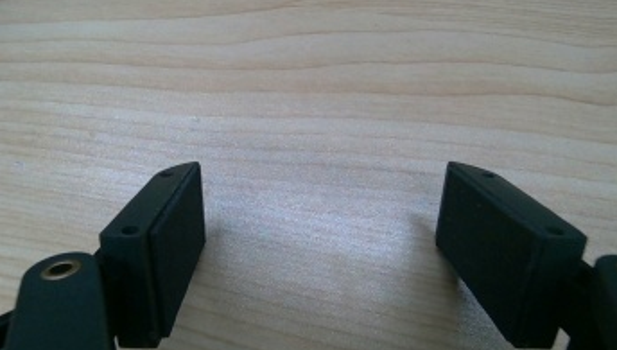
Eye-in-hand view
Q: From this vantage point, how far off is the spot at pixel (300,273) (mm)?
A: 101 millimeters
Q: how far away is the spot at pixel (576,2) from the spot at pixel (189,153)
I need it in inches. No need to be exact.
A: 6 inches
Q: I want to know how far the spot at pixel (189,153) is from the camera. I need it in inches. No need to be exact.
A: 5 inches
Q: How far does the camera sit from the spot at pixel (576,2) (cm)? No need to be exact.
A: 16 centimeters
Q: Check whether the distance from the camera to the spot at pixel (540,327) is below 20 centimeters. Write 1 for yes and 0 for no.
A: 1
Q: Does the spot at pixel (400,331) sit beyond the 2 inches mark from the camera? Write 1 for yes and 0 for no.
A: 1
